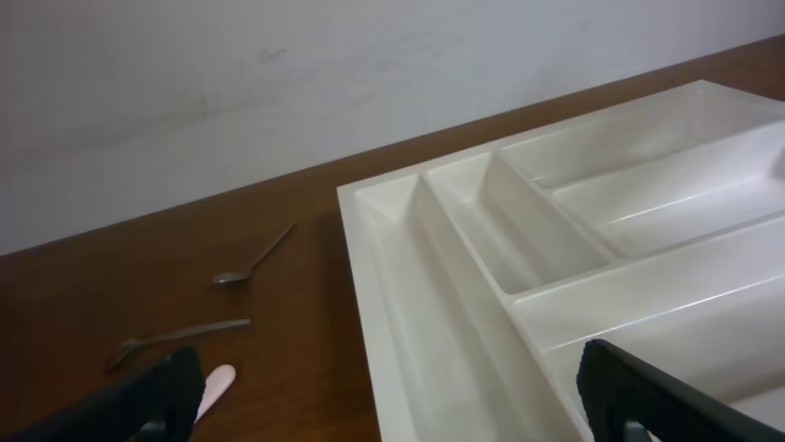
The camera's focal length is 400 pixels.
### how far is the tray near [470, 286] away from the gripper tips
About 215mm.

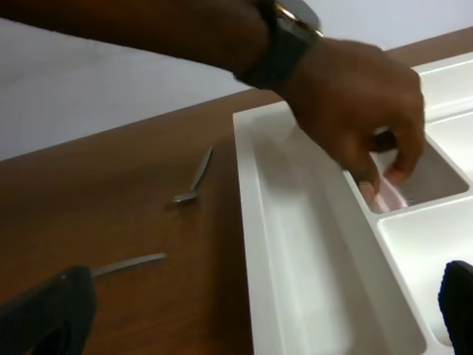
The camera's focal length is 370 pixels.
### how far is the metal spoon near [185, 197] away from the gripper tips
About 331mm.

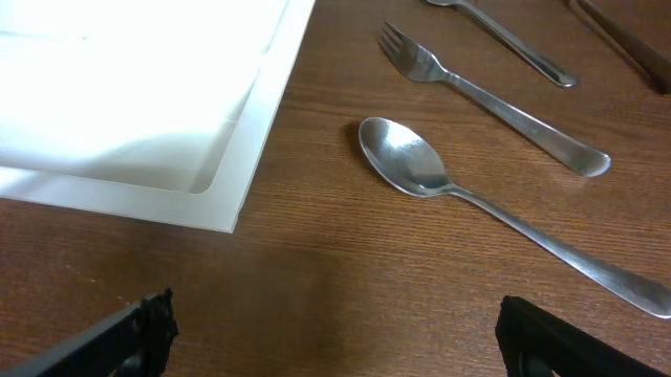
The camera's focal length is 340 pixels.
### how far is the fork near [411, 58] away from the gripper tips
About 228mm.

